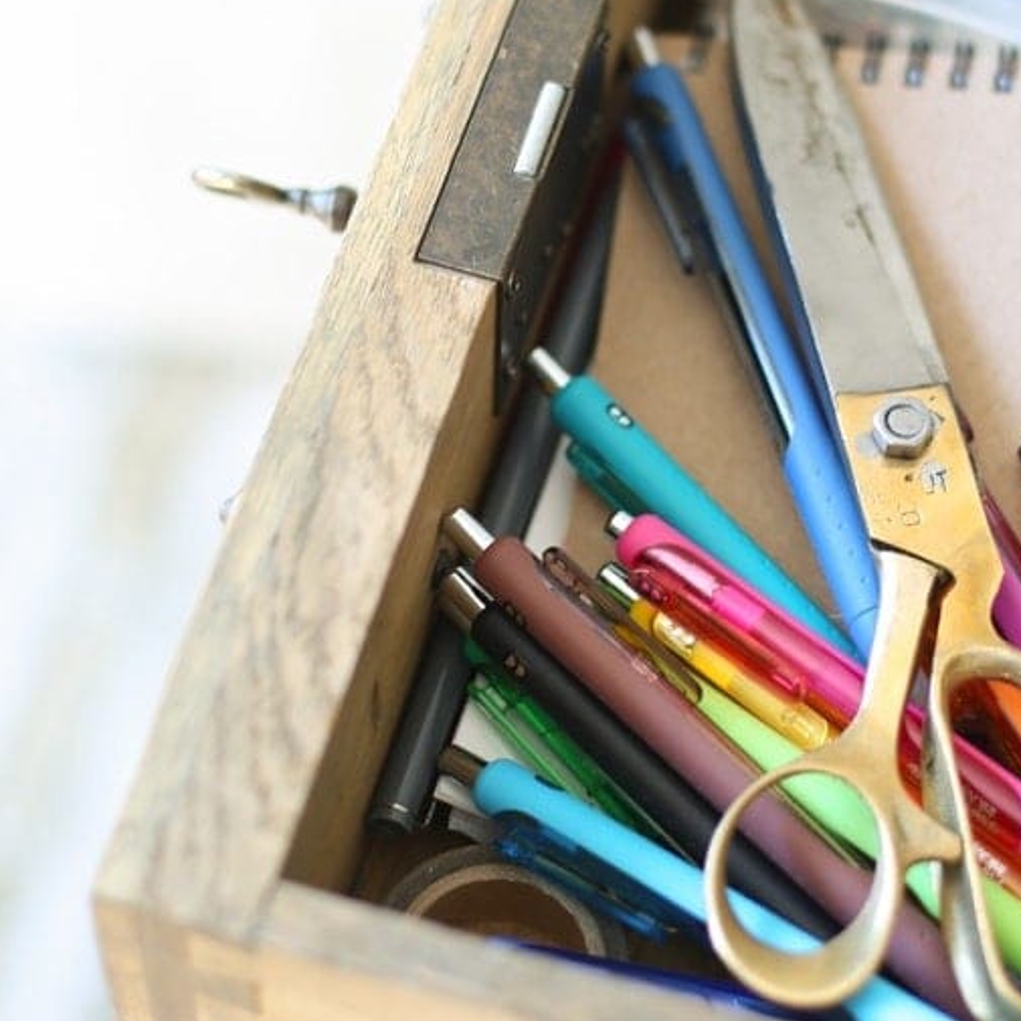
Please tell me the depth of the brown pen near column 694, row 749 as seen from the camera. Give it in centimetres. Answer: 59.4
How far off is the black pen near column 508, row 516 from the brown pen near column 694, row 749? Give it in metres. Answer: 0.066
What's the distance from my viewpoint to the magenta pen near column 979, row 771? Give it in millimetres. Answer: 592
